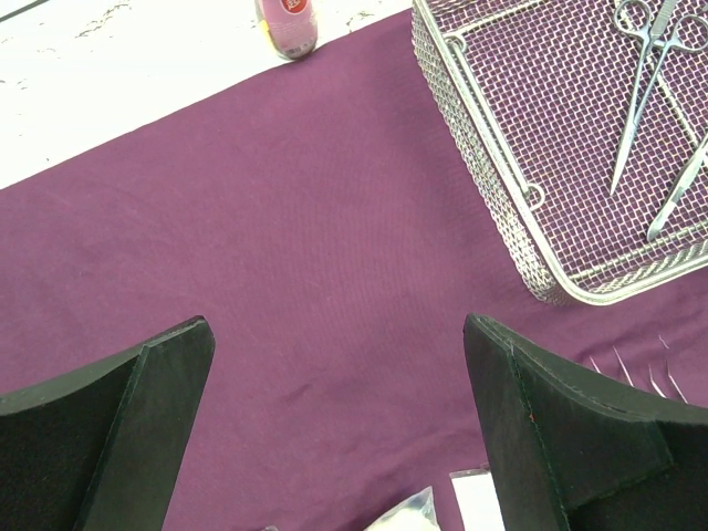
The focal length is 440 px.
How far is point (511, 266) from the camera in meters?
0.310

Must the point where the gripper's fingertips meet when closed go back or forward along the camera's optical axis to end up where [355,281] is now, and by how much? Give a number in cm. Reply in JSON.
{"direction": "forward", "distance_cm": 16.4}

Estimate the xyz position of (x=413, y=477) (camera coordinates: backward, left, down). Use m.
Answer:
(-0.291, -0.037, 0.139)

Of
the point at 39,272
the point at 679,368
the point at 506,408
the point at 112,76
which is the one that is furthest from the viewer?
the point at 112,76

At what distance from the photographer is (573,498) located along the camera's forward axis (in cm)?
7.7

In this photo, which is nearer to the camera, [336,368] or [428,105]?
[336,368]

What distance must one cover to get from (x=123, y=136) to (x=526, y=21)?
32.9 centimetres

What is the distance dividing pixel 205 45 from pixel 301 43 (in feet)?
0.277

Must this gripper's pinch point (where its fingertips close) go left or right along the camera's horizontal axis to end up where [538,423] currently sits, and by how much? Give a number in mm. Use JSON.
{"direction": "right", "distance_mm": 45}

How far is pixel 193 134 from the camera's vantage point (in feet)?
1.101

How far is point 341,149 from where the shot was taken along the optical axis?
32.9cm

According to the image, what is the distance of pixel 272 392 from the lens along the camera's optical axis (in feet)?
0.998

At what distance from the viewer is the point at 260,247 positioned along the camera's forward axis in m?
0.320

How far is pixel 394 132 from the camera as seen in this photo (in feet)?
1.078

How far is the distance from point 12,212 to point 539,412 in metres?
0.396

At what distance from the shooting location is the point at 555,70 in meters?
0.332

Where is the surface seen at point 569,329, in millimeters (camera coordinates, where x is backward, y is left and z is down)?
(-302, -148, 40)

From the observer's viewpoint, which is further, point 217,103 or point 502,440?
point 217,103

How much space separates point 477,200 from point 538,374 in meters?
0.243

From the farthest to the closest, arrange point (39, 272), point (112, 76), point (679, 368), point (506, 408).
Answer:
point (112, 76) → point (39, 272) → point (679, 368) → point (506, 408)

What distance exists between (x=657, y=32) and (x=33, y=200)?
497 millimetres

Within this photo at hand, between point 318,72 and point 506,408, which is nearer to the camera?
point 506,408

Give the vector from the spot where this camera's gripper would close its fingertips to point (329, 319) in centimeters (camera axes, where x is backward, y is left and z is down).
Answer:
(-16.1, 1.4, 1.6)

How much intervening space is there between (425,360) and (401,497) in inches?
3.65

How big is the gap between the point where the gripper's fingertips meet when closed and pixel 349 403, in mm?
168

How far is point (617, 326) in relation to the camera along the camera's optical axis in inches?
11.81

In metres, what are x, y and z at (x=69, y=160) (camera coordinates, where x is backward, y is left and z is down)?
(-0.337, 0.227, -0.087)
